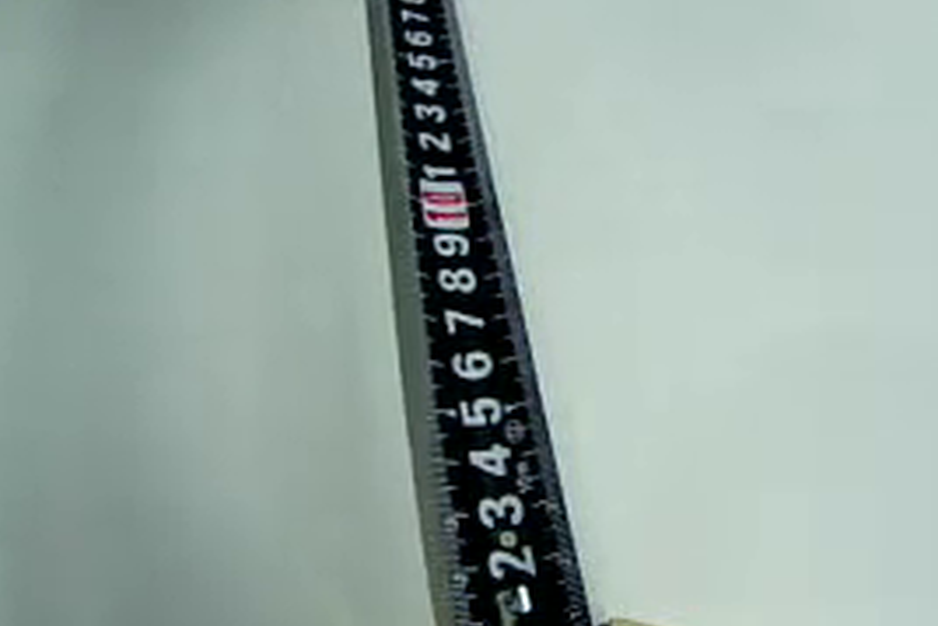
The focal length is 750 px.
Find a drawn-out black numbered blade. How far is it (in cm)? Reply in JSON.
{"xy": [488, 477], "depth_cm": 13.6}
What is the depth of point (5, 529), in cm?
13.5
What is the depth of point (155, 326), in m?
0.161
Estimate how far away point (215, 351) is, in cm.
15.8
